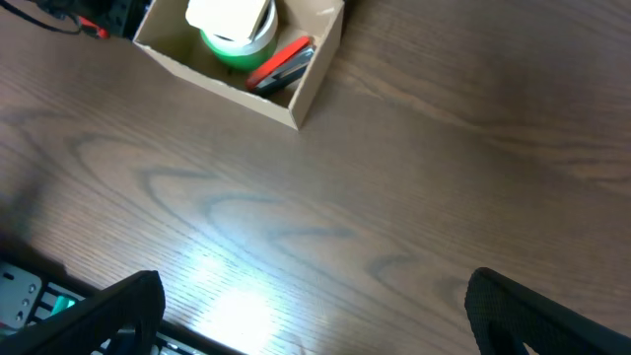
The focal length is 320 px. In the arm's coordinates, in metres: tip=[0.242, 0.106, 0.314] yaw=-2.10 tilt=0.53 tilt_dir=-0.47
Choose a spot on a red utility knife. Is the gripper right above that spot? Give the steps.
Red utility knife: at (290, 50)
Where the gripper would land: (321, 227)
Gap right in the picture ≈ -0.042 m
Gap up in the picture ≈ 0.227 m
Picture right, in the arm's axes = (cos(yaw), sin(yaw)) = (cos(-2.10), sin(-2.10)) = (-0.505, -0.863)
Picture up, in the arm's axes = (-sin(yaw), cos(yaw)) = (0.863, -0.505)
Move = gap right * picture right + gap up * picture up = -0.042 * (-0.505, -0.863) + 0.227 * (0.863, -0.505) = (0.217, -0.078) m
Goal = tip + move = (0.242, 0.106) + (0.217, -0.078) = (0.459, 0.028) m
Distance to move = sqrt(0.217^2 + (-0.078)^2) = 0.231 m
Lined up (within 0.02 m)? 0.231 >= 0.02, so no
